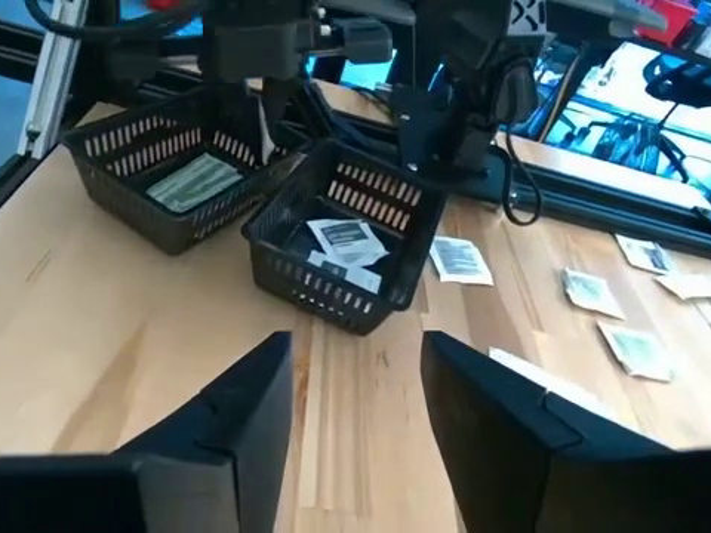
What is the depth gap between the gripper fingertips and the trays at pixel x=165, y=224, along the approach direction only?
Roughly 8.5 in ahead of the tips.
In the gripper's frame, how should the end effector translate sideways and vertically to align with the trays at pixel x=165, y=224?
It's 4.5 in left and 1.2 in down in the gripper's frame.
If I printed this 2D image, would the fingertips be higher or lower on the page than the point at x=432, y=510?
The fingertips are higher in the 2D image.
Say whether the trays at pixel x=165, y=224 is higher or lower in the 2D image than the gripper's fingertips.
In the 2D image, the trays at pixel x=165, y=224 appears higher than the gripper's fingertips.
